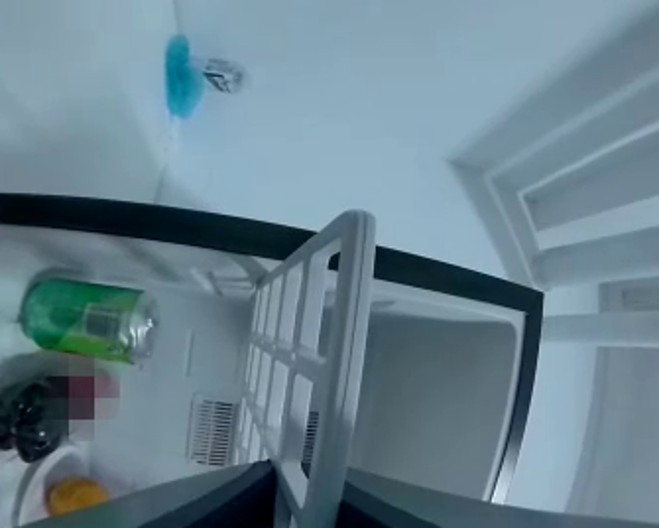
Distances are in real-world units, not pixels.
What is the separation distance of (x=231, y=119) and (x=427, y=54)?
1.574ft

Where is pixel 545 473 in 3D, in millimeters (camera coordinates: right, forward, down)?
(887, 870, 771)

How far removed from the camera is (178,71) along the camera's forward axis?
53.2cm

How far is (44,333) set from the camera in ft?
0.56

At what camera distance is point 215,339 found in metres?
0.34

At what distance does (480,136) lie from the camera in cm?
82.6

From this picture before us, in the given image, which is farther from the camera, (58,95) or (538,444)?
(538,444)

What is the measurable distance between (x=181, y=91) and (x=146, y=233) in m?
0.58

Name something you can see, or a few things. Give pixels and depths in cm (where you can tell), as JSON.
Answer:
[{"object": "shelf", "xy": [315, 400]}, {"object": "green can", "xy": [83, 318], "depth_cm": 18.3}]

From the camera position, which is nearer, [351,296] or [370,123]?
[351,296]

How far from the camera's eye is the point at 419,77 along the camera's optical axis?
0.66 meters

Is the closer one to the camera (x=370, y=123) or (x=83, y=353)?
(x=83, y=353)

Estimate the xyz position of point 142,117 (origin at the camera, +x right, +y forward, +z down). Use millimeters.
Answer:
(-323, 456, -277)

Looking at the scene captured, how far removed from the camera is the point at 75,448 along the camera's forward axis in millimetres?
222

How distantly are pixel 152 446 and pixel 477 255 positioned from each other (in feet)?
3.15

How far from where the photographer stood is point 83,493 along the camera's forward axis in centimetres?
17.8

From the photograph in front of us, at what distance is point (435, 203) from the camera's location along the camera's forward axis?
0.88m

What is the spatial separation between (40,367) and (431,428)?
14.85 inches
